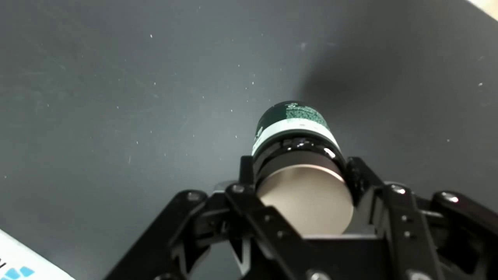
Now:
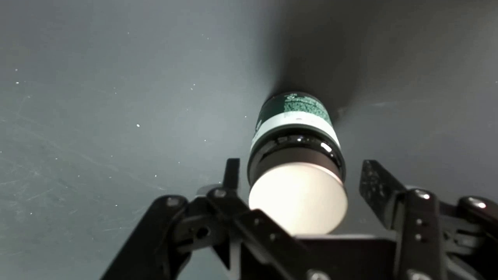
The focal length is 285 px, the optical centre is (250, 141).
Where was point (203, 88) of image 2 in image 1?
[206, 12]
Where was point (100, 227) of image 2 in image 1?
[99, 127]
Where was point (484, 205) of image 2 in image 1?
on the gripper
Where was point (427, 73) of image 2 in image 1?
[369, 24]
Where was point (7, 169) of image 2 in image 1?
[41, 61]
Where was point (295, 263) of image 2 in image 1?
on the gripper
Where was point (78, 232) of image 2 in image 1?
[80, 130]
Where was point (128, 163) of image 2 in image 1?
[136, 69]
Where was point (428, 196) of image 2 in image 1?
on the gripper
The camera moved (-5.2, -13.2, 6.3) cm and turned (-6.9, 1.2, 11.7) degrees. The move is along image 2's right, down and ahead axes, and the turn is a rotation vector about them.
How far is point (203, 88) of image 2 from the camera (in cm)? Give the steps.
Match in image 1: (206, 12)
Lens distortion: small
Without the rotation = (206, 12) rotated by (6.9, -1.2, -11.7) degrees = (166, -19)
Shift in y = -19 − 88 = -107 px
Pixels from centre = -19 − 141 = -160 px
Depth = (focal length × move down − pixels from centre × move ahead) ÷ shift = (285 × (-13.2) − (-160) × 6.3) ÷ (-107) = (-3762 − (-1008)) ÷ (-107) = -2754 ÷ (-107) = 25.7 cm
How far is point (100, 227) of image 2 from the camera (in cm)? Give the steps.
Match in image 1: (99, 127)
Lens distortion: small
Without the rotation = (99, 127) rotated by (6.9, -1.2, -11.7) degrees = (87, 124)
Shift in y = 124 − 227 = -103 px
Pixels from centre = 124 − 141 = -17 px
Depth = (focal length × move down − pixels from centre × move ahead) ÷ shift = (285 × (-13.2) − (-17) × 6.3) ÷ (-103) = (-3762 − (-107.1)) ÷ (-103) = -3654.9 ÷ (-103) = 35.5 cm
